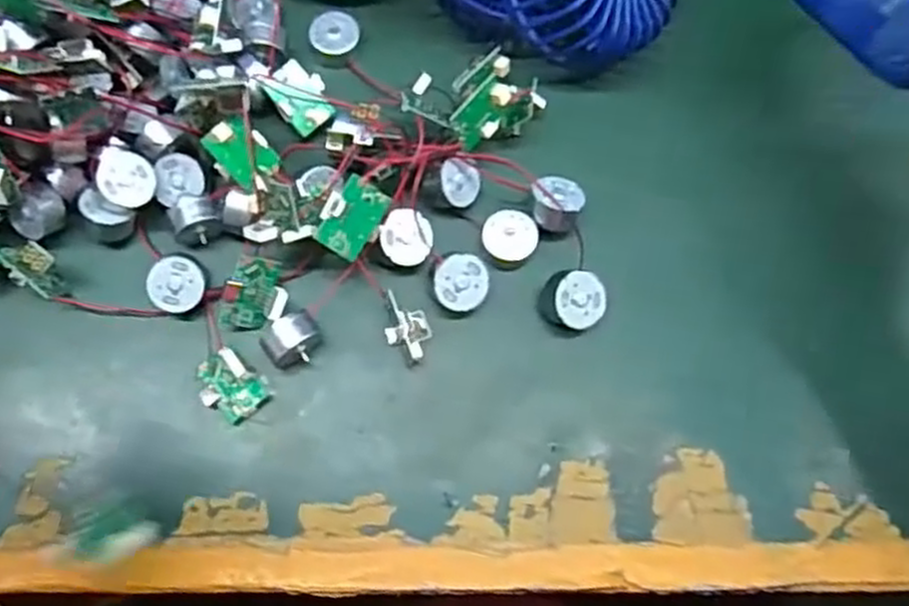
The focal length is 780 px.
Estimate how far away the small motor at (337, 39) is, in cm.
37.2
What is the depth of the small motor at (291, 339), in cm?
31.9
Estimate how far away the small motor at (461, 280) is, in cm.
32.7
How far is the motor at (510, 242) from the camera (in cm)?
33.6
